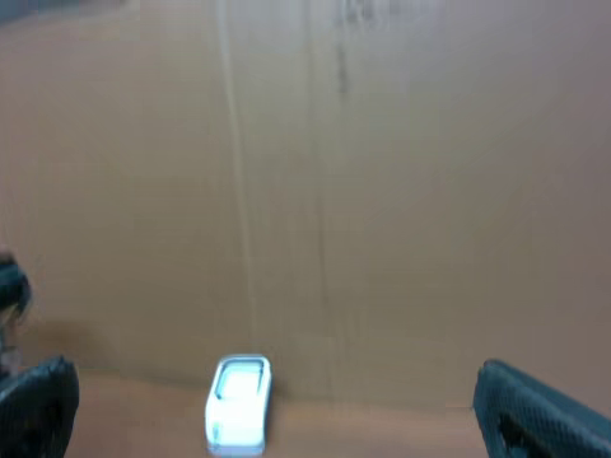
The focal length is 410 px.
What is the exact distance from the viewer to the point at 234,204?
0.71 m

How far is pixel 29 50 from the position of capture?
31.53 inches

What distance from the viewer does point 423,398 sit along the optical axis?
67.6 cm

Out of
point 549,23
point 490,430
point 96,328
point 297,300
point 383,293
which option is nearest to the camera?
point 490,430

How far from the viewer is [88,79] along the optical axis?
2.516ft

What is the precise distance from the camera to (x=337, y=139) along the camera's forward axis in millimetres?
646

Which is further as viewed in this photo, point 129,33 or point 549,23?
point 129,33

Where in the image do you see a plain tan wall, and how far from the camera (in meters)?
(410, 192), 0.628 meters

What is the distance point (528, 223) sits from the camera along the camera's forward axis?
23.16 inches

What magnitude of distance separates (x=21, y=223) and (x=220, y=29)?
2.066ft

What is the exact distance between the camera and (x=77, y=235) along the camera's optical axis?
0.84 m

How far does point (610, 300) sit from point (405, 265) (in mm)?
269

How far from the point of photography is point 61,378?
8.6 cm

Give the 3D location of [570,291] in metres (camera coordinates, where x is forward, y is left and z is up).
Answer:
(0.589, -0.364, -0.087)

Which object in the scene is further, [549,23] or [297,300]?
[297,300]

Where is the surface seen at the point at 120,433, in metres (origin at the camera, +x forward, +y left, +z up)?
(0.668, 0.309, -0.341)

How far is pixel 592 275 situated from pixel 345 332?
1.177 feet

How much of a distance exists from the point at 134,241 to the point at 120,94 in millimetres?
280
